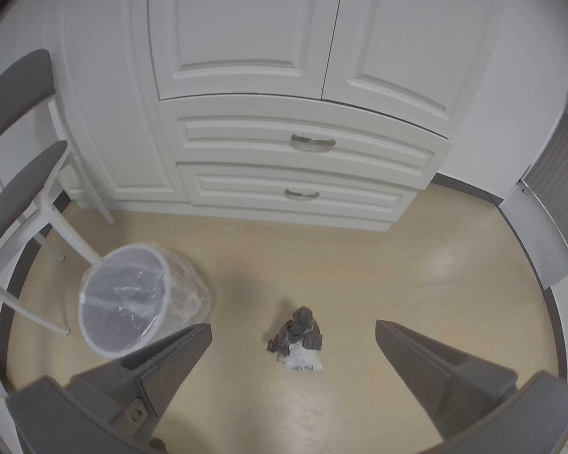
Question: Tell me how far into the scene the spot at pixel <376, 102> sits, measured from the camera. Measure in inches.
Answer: 13.5 in

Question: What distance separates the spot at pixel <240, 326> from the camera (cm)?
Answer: 45.1 cm

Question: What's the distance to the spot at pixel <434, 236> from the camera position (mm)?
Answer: 737 mm

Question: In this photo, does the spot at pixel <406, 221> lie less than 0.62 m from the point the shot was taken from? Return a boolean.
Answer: False

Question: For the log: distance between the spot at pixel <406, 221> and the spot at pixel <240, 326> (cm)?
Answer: 85.7 cm

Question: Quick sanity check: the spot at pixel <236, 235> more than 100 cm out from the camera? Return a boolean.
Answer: False

